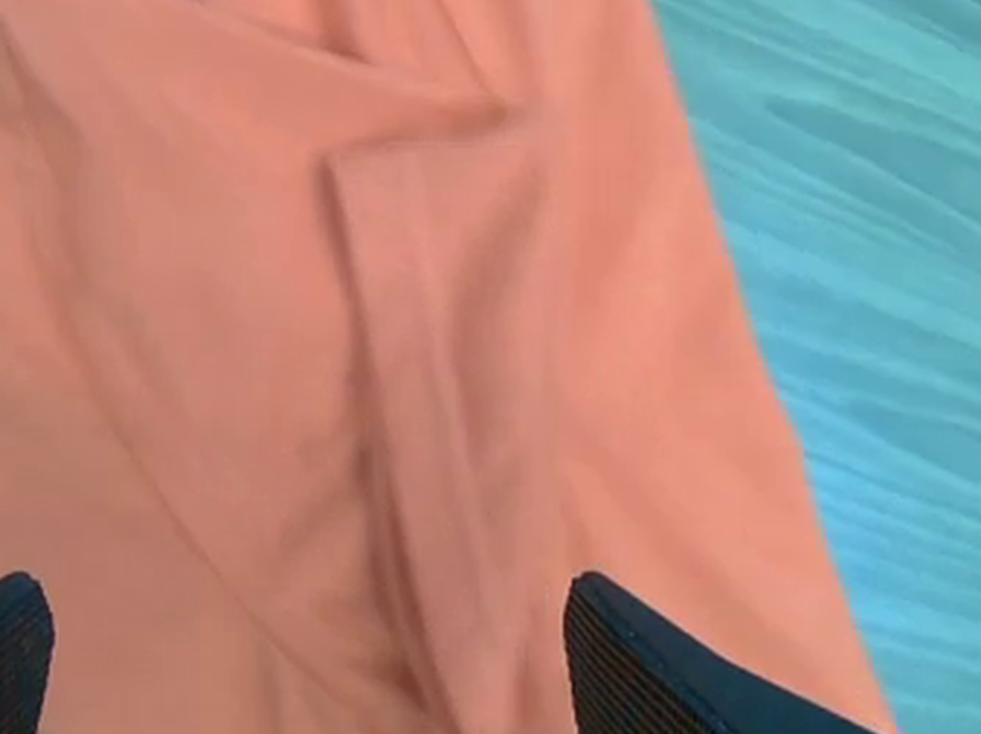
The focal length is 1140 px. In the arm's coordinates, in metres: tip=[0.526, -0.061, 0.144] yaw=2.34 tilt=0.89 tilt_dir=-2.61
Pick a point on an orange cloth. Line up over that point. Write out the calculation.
Orange cloth: at (253, 279)
Where the gripper would land: (179, 515)
Error right in the image ≈ 0.018 m
Error up in the image ≈ 0.056 m
Image right, in the arm's axes = (cos(yaw), sin(yaw)) = (cos(2.34), sin(2.34)) = (-0.696, 0.718)
Image up, in the arm's axes = (-sin(yaw), cos(yaw)) = (-0.718, -0.696)
Move = error right · image right + error up · image up = 0.018 · (-0.696, 0.718) + 0.056 · (-0.718, -0.696) = (-0.053, -0.026) m
Target = tip + move = (0.526, -0.061) + (-0.053, -0.026) = (0.473, -0.087) m
Length of the move = √((-0.053)² + (-0.026)²) = 0.059 m
Already lined up (within 0.02 m)? 0.059 ≥ 0.02, so no
